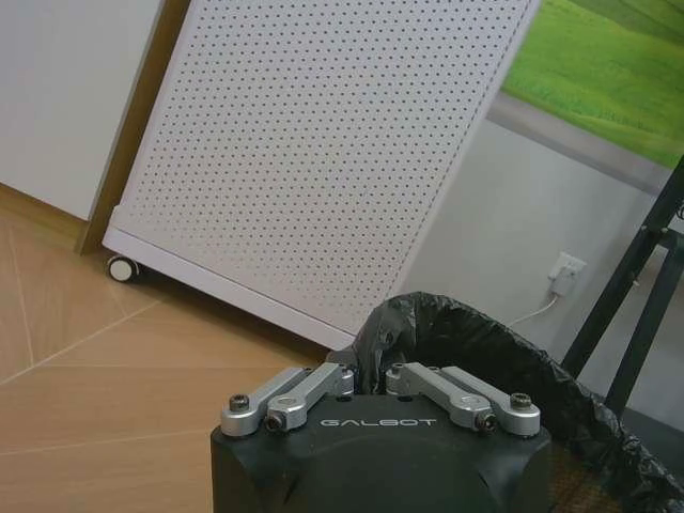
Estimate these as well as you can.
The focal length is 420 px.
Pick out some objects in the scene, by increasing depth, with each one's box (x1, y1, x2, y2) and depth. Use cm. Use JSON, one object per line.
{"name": "white pegboard on wheels", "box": [105, 0, 539, 347], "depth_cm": 76.0}
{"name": "black metal stand", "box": [562, 158, 684, 416], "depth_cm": 110.4}
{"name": "green grass picture", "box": [503, 0, 684, 167], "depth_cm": 119.1}
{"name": "white power plug", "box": [548, 252, 587, 297], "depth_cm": 126.7}

